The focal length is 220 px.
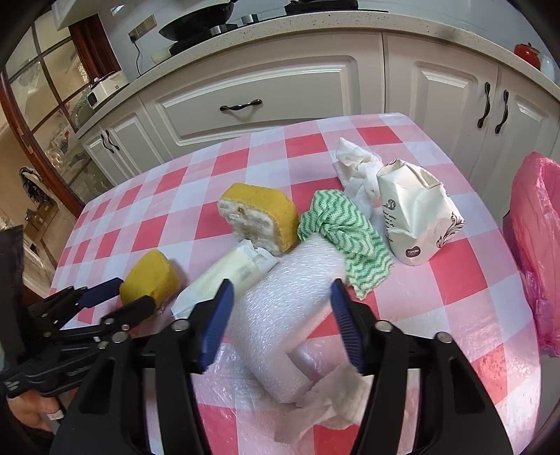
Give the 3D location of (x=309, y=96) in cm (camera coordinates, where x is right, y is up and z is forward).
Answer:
(6.6, 32.0, 44.0)

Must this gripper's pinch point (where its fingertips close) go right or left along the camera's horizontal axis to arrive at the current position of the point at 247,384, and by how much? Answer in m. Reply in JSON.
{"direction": "left", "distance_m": 0.027}

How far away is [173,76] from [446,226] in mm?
690

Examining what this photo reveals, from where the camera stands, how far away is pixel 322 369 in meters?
0.129

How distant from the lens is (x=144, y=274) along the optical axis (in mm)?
169

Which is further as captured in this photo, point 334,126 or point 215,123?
point 215,123

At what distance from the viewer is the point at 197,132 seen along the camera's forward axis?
2.031 ft

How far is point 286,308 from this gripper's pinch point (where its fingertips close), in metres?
0.023

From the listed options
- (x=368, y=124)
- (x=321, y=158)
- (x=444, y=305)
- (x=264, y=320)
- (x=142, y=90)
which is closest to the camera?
(x=264, y=320)

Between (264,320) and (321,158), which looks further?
(321,158)

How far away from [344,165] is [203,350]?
0.616ft

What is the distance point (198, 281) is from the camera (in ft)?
0.554

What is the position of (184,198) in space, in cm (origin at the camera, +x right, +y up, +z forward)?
(-13.9, 4.6, 28.4)

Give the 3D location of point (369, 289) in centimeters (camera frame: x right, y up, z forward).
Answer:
(6.7, -4.5, 15.2)

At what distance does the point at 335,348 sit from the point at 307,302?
60 mm

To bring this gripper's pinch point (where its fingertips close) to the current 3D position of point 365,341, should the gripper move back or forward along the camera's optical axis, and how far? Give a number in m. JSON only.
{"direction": "back", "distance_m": 0.061}

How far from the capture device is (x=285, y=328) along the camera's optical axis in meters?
0.105

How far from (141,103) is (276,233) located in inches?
29.73

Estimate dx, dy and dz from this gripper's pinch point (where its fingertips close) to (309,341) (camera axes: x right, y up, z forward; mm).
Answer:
(20, -45, 15)

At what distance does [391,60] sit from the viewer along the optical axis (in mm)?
300

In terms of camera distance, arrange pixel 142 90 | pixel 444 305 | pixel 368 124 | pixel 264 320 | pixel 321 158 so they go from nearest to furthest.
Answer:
pixel 264 320 → pixel 444 305 → pixel 321 158 → pixel 368 124 → pixel 142 90

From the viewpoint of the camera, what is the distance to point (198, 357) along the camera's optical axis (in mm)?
61

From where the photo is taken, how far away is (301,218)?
166 millimetres

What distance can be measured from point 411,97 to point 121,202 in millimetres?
661

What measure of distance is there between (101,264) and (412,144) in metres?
0.509

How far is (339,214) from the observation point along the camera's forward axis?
0.152 metres

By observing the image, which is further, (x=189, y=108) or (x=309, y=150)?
(x=189, y=108)
